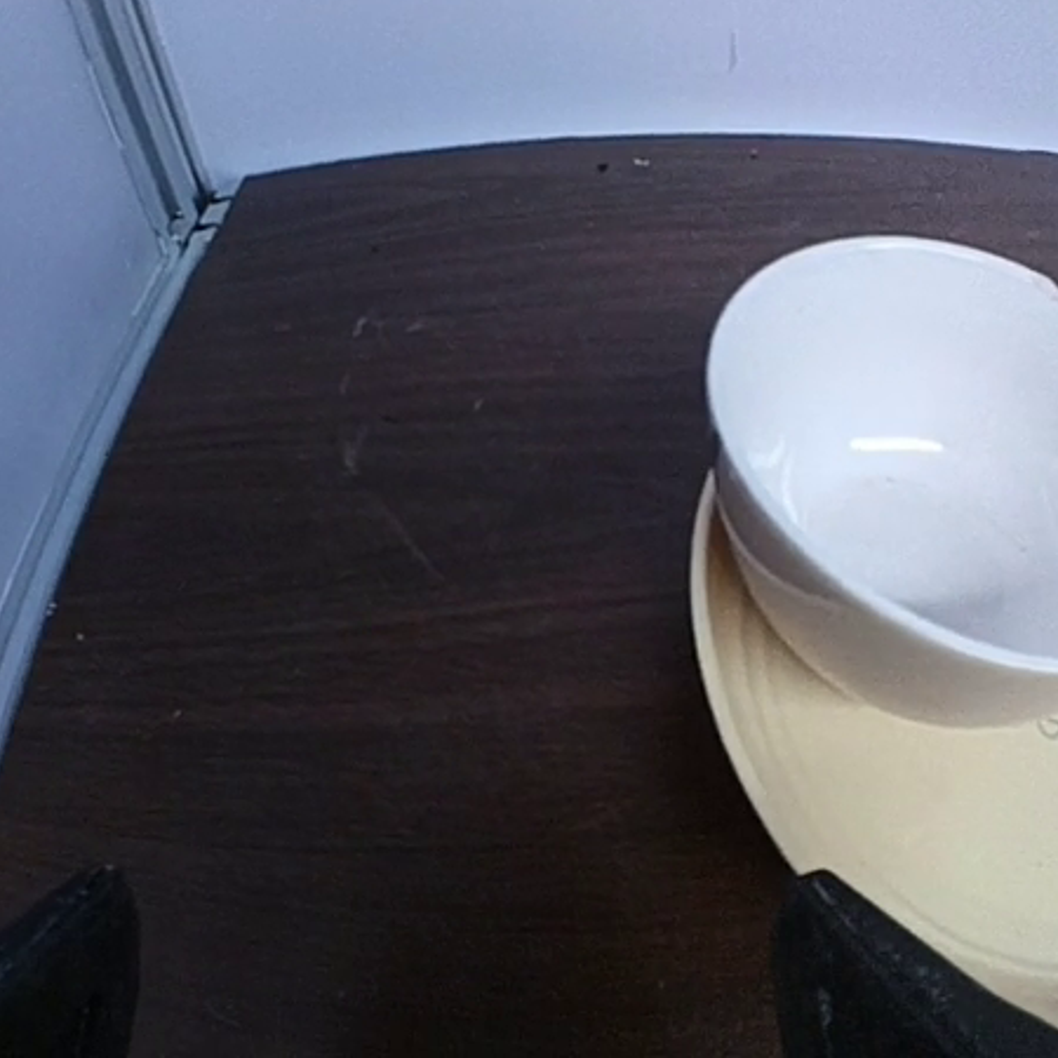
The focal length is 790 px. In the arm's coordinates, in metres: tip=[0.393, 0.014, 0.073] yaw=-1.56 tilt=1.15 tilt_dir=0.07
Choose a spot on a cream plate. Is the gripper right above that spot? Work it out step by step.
Cream plate: pixel (1021, 845)
Spot straight below the gripper: (498, 986)
Error right in the picture ≈ 0.115 m
Error up in the picture ≈ 0.013 m
Picture right, in the arm's axes = (cos(yaw), sin(yaw)) = (cos(-1.56), sin(-1.56)) = (0.011, -1.000)
Picture up, in the arm's axes = (-sin(yaw), cos(yaw)) = (1.000, 0.011)
Move = error right * picture right + error up * picture up = 0.115 * (0.011, -1.000) + 0.013 * (1.000, 0.011) = (0.014, -0.115) m
New position = tip + move = (0.393, 0.014) + (0.014, -0.115) = (0.407, -0.101) m
Distance to move = sqrt(0.014^2 + (-0.115)^2) = 0.116 m
Lined up (within 0.02 m)? 0.116 >= 0.02, so no
